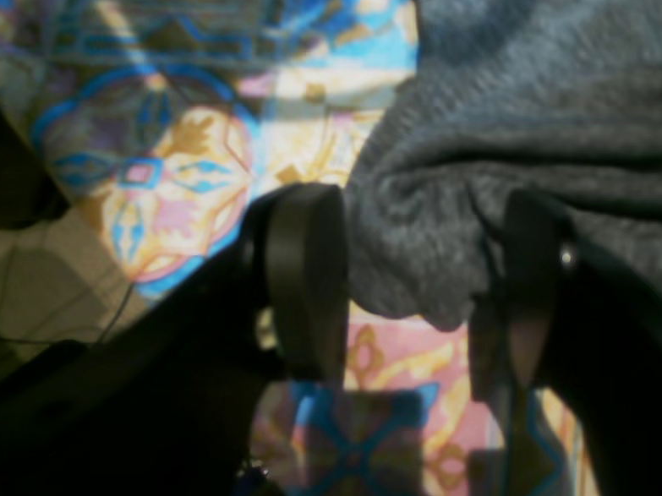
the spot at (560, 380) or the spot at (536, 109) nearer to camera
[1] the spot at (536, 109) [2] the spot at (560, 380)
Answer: [2] the spot at (560, 380)
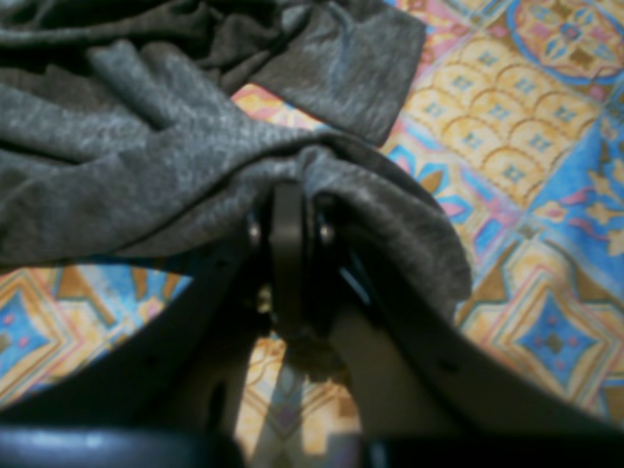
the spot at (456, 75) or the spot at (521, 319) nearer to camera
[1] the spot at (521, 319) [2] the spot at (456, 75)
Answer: [1] the spot at (521, 319)
